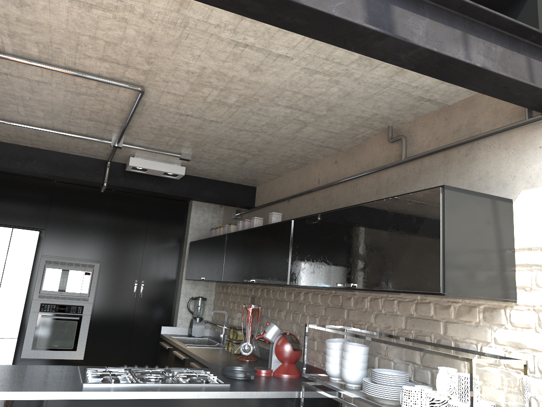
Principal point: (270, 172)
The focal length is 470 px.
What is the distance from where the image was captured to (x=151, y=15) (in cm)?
184

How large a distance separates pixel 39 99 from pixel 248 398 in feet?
7.01

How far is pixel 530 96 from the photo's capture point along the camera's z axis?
175cm

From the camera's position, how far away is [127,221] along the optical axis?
5279mm

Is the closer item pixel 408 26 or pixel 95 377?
pixel 408 26

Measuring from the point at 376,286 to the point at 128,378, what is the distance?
1.52 meters

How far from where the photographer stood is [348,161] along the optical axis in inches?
127

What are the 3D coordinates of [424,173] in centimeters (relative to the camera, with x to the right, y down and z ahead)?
(82, 0, 250)

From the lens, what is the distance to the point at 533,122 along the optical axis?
1.89 metres

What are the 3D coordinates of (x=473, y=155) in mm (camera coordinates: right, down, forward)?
(956, -82, 2206)

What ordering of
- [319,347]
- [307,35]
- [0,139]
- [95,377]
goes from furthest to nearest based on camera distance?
[0,139], [319,347], [95,377], [307,35]

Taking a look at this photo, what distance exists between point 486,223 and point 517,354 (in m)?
0.52

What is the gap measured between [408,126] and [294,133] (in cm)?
73

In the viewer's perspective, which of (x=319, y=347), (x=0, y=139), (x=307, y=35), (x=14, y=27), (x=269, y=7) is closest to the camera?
(x=269, y=7)

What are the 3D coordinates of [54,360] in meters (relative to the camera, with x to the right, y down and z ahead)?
(-2.18, 1.89, 4.73)

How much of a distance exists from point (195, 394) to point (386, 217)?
1.38m

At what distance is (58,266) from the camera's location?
490 cm

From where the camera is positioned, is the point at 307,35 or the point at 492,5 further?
the point at 492,5

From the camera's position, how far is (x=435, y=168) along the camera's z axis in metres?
2.43

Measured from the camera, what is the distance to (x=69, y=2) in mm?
1802

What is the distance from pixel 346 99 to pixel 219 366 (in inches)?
82.3

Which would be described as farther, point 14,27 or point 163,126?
point 163,126

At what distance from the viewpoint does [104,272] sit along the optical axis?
5.08 m
